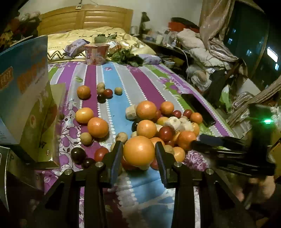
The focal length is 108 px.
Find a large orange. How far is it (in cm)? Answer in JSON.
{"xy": [139, 151], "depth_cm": 10.4}
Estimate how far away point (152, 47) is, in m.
0.98
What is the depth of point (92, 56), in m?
0.41
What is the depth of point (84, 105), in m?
0.26
